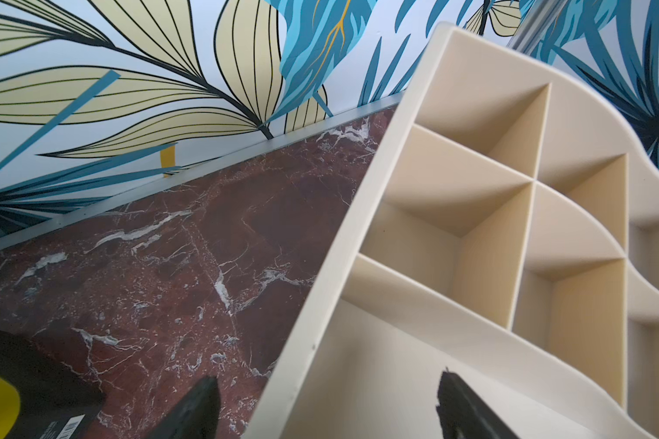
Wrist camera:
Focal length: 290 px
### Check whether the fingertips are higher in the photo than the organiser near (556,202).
no

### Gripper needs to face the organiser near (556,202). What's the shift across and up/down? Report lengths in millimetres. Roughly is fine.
right: 95 / up: 39

